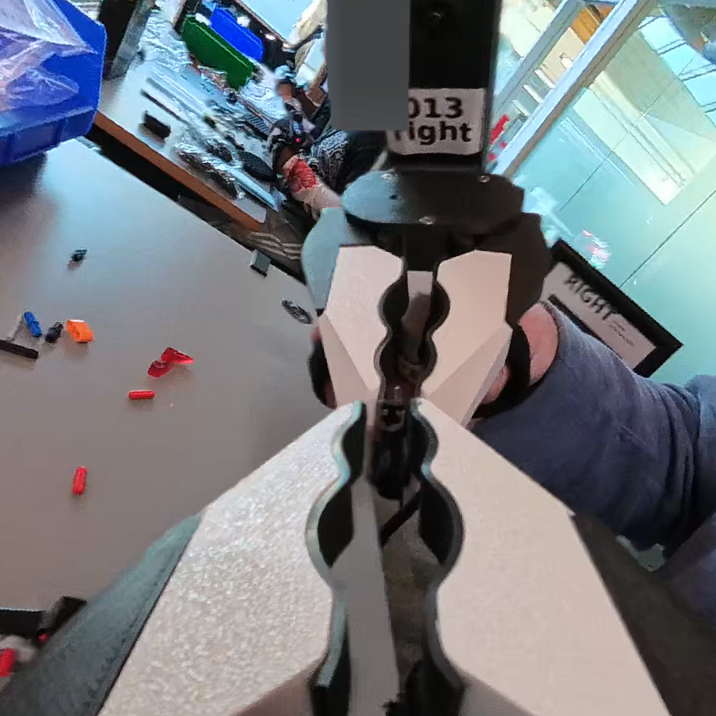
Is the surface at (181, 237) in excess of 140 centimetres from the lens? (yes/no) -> No
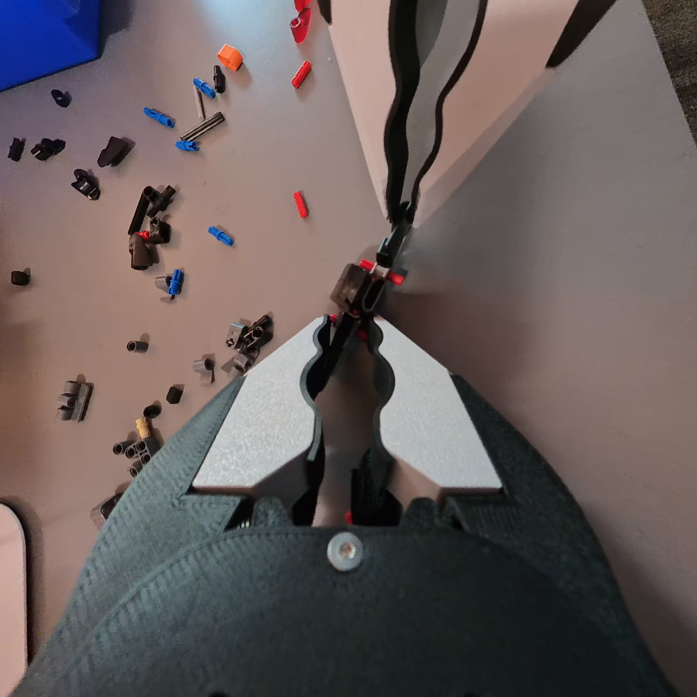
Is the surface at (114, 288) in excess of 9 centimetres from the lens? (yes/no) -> Yes
